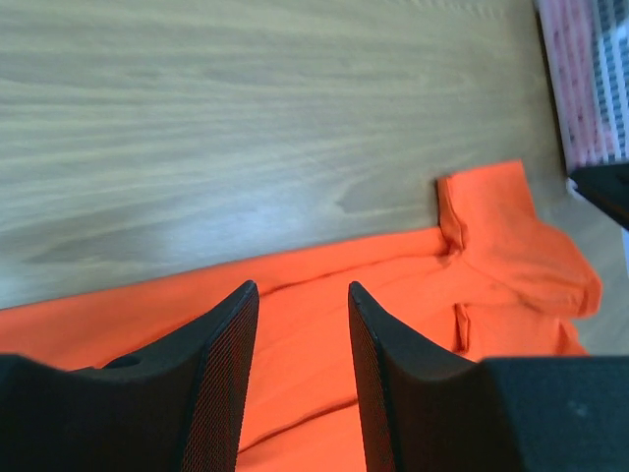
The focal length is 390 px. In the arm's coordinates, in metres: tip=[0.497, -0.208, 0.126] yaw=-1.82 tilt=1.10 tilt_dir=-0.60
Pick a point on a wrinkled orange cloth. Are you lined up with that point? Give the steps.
Wrinkled orange cloth: at (494, 282)
Spot straight below the gripper: (215, 288)
Error right in the picture ~ 0.261 m
Error up in the picture ~ 0.004 m
Picture right, in the arm's axes = (cos(yaw), sin(yaw)) = (cos(-1.82), sin(-1.82)) = (-0.247, -0.969)
Picture up, in the arm's axes = (-sin(yaw), cos(yaw)) = (0.969, -0.247)
Move = error right * picture right + error up * picture up = 0.261 * (-0.247, -0.969) + 0.004 * (0.969, -0.247) = (-0.061, -0.254) m
New position = tip + move = (0.497, -0.208) + (-0.061, -0.254) = (0.436, -0.462) m
Distance to move = sqrt((-0.061)**2 + (-0.254)**2) = 0.261 m
Lined up (within 0.02 m)? 0.261 >= 0.02, so no
